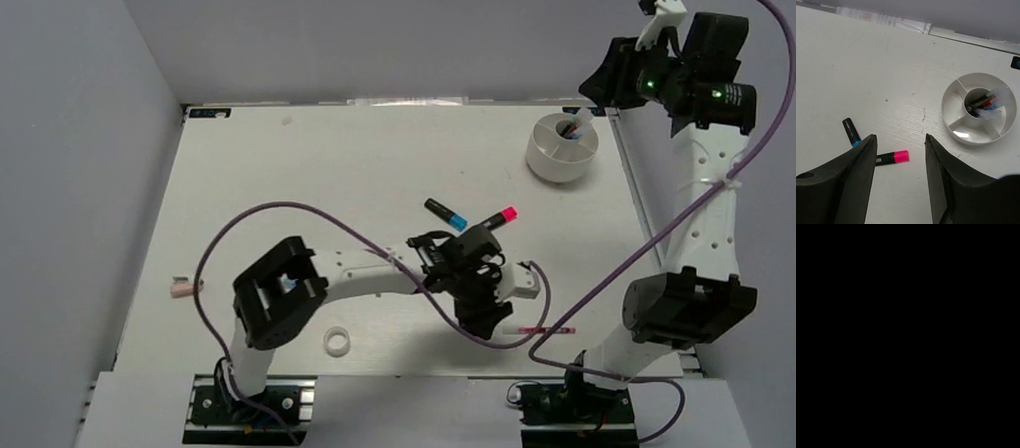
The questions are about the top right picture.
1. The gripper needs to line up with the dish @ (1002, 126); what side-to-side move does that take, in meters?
0.212 right
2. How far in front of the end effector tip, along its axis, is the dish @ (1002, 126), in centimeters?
18.6
